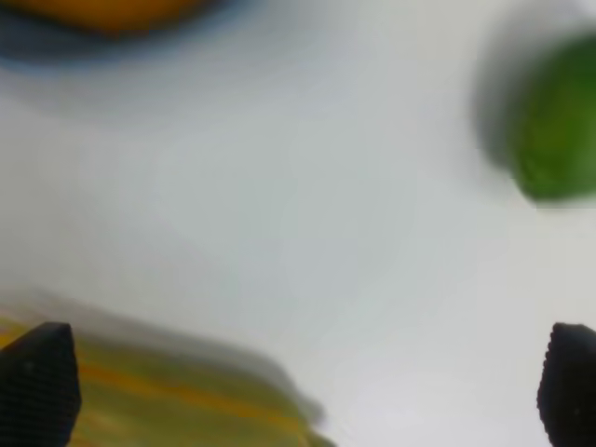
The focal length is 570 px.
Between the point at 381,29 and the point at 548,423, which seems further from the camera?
the point at 381,29

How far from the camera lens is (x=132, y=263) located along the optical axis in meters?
0.266

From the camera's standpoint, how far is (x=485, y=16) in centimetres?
27.3

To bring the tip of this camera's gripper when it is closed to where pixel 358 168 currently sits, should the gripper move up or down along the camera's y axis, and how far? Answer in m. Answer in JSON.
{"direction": "up", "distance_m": 0.057}

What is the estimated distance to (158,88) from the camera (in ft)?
0.864

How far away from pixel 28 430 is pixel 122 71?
19.7 centimetres

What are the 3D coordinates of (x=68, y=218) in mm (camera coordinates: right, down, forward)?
(-106, -3, 263)

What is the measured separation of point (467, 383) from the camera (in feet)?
0.927

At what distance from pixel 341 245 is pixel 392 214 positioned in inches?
1.14

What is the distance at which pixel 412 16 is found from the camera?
0.888 ft

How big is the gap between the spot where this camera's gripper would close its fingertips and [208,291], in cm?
15.6

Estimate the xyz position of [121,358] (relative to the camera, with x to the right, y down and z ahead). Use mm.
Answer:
(-79, 60, 254)

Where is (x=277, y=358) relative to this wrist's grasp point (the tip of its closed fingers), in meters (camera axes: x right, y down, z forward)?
(-0.013, 0.035, 0.154)

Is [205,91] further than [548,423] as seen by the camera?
Yes

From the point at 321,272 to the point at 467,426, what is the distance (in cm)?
10.7

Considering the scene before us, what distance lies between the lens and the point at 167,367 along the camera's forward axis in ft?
0.879

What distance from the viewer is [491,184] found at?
0.277 meters

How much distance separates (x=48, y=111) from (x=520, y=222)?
0.749 ft

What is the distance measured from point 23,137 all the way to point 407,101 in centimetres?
17.8

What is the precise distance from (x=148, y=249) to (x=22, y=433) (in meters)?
0.172

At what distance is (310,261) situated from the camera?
0.273m

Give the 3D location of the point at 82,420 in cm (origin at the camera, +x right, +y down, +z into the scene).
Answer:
(-9.4, 8.5, 24.9)

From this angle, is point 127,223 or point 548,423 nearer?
point 548,423

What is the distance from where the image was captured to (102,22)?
0.252m

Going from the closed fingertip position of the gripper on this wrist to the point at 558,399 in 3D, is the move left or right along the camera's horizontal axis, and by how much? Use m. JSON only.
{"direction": "right", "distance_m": 0.049}
